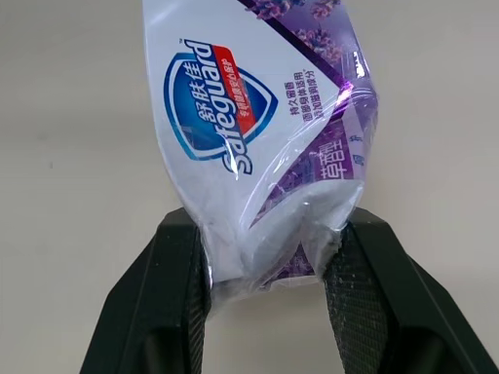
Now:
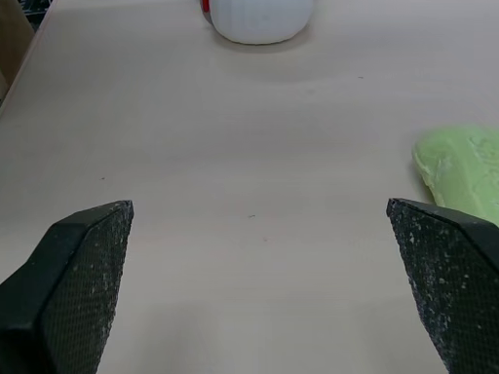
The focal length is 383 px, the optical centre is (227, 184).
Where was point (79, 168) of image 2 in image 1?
out of view
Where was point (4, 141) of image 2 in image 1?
out of view
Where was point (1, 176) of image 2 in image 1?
out of view
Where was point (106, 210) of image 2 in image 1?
on the gripper
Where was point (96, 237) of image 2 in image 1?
on the gripper
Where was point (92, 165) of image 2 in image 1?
out of view
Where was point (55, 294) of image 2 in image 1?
on the gripper
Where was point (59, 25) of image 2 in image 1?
out of view
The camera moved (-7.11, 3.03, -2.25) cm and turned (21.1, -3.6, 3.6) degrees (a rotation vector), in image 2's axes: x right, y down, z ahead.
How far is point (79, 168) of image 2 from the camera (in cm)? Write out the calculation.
Match in image 1: out of view, so can't triangulate
Estimated depth ≈ 18.1 cm
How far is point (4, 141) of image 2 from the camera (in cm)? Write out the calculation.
Match in image 1: out of view, so can't triangulate
Estimated depth ≈ 20.1 cm
